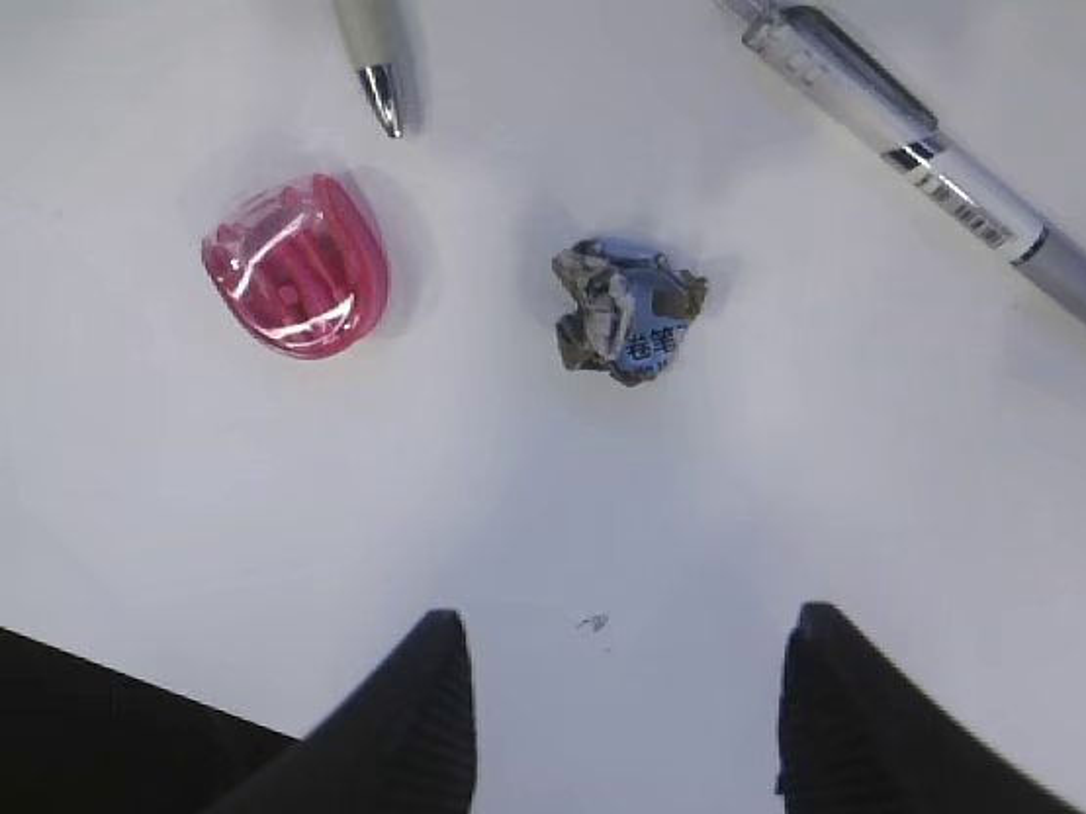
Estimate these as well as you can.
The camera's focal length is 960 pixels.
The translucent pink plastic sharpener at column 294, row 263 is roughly 4 centimetres across.
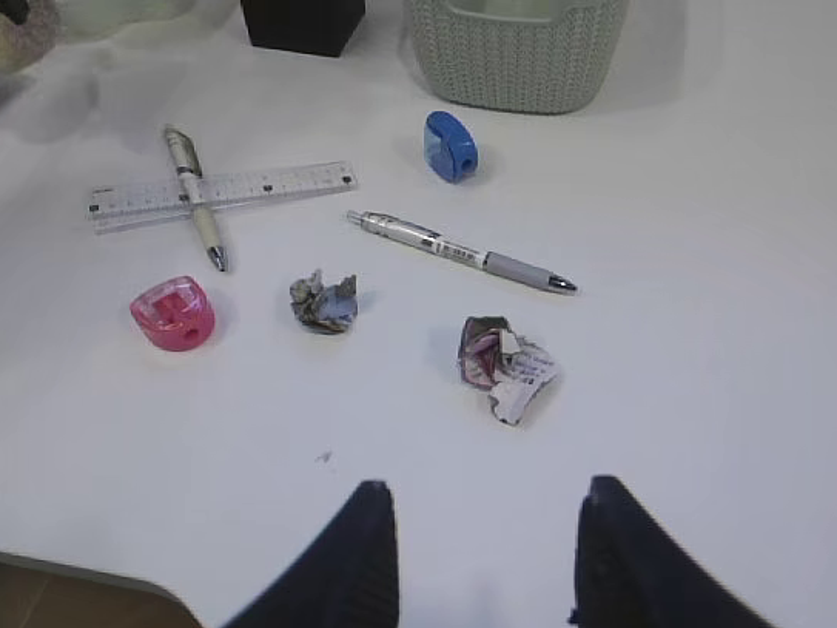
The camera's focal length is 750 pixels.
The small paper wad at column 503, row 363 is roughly 5 centimetres across.
